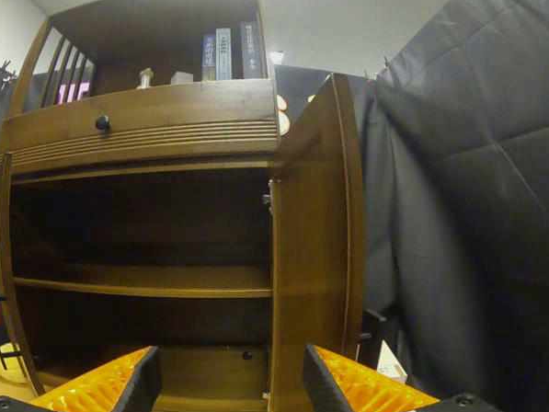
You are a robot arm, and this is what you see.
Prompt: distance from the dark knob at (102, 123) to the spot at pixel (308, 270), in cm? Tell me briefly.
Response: approx 40.7 cm

